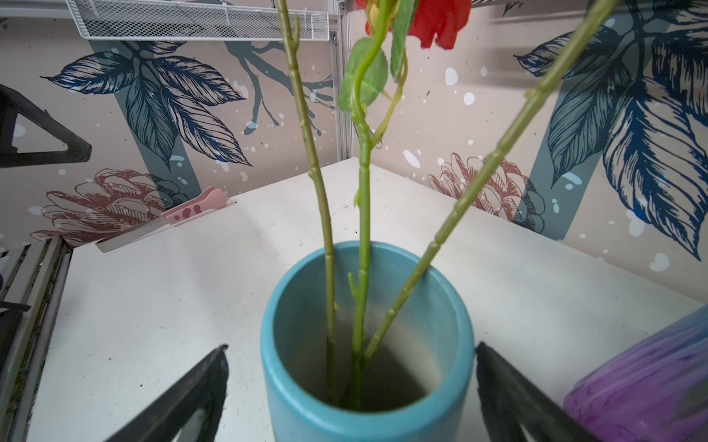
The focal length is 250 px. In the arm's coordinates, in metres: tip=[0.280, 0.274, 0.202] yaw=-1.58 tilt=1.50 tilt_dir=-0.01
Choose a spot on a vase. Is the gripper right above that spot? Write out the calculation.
Vase: pixel (298, 402)
Going straight down, the gripper lands: below the picture
Error right in the picture ≈ -0.014 m
Error up in the picture ≈ -0.023 m (measured parallel to the ground, though from here the point appears above the landing spot)
Picture right, in the arm's axes = (cos(yaw), sin(yaw)) = (cos(-1.58), sin(-1.58)) = (-0.009, -1.000)
Picture up, in the arm's axes = (-sin(yaw), cos(yaw)) = (1.000, -0.009)
Move = error right × picture right + error up × picture up = -0.014 × (-0.009, -1.000) + (-0.023) × (1.000, -0.009) = (-0.023, 0.014) m
Target = tip + move = (0.280, 0.274) + (-0.023, 0.014) = (0.257, 0.288) m
Length of the move = √((-0.023)² + 0.014²) = 0.027 m
Lined up (within 0.02 m)? 0.027 ≥ 0.02, so no
